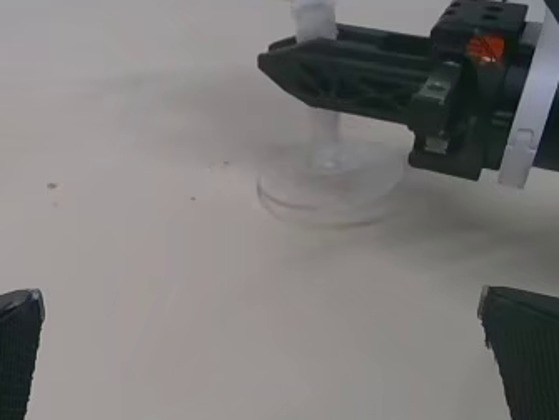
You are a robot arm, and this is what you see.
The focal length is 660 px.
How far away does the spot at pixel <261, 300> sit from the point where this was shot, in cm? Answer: 25.4
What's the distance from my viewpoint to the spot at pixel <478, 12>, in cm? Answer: 25.3
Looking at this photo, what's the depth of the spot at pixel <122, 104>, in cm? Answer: 33.3
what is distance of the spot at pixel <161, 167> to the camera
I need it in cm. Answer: 30.1
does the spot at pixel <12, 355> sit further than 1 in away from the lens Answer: Yes
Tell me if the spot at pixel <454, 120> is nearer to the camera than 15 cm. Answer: No
